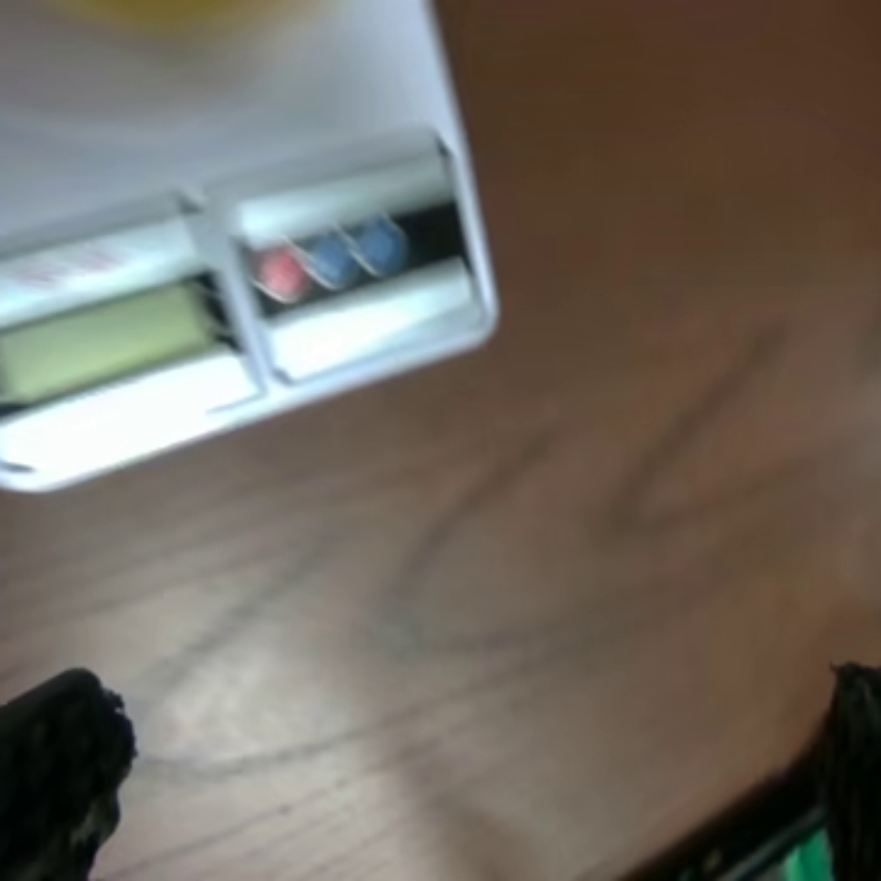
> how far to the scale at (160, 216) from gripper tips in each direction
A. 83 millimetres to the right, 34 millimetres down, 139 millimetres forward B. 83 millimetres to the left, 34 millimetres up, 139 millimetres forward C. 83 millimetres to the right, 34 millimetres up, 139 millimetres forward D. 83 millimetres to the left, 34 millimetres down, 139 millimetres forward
B
